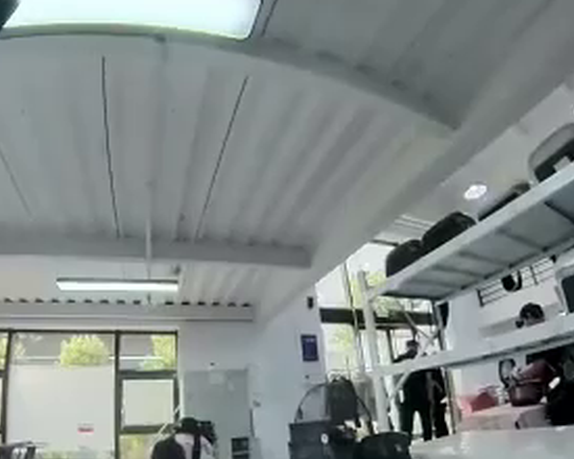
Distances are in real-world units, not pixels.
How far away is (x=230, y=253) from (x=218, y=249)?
5.01 inches

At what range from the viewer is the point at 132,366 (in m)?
3.89

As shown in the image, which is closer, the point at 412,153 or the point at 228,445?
the point at 412,153

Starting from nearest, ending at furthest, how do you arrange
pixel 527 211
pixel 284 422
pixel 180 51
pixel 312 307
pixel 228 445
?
pixel 527 211 → pixel 180 51 → pixel 228 445 → pixel 284 422 → pixel 312 307

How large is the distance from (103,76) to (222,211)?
1.39m

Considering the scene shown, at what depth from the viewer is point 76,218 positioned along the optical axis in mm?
2302

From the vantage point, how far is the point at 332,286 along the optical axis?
19.938 feet

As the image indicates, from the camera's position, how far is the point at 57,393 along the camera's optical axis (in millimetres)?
3240

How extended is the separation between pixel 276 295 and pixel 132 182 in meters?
2.45

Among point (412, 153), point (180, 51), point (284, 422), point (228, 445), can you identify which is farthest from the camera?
point (284, 422)

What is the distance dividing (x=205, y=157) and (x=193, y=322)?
3024 millimetres

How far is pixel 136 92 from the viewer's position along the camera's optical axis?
5.221ft

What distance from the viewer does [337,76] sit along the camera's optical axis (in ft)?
5.12

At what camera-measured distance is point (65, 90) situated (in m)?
1.45

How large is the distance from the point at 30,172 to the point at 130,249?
1.08 m

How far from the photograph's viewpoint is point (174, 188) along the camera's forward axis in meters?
2.29

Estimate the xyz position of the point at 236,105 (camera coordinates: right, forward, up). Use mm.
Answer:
(-268, 1805, 712)

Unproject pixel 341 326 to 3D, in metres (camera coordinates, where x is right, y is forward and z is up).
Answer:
(1.043, 5.631, -1.756)

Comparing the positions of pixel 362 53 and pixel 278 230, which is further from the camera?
pixel 278 230

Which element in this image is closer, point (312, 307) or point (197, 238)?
point (197, 238)

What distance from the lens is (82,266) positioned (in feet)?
9.87

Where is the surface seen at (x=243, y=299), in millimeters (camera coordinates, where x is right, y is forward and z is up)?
(-635, 4476, -1005)

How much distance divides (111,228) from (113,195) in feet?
1.52
